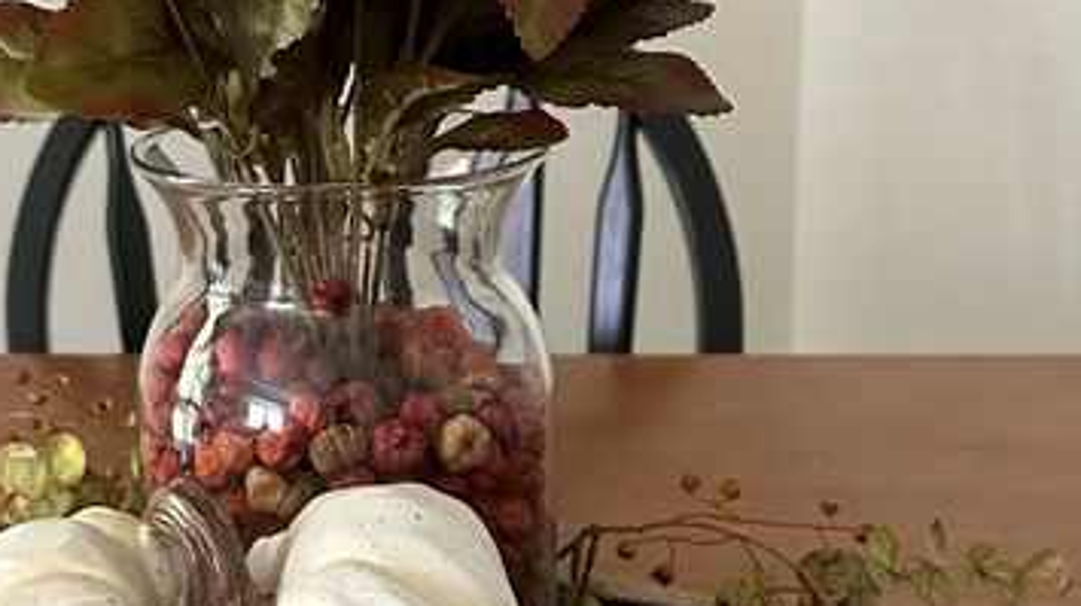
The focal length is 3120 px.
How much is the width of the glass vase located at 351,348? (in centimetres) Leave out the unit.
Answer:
12.0
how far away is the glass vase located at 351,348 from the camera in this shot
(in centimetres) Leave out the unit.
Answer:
88.5
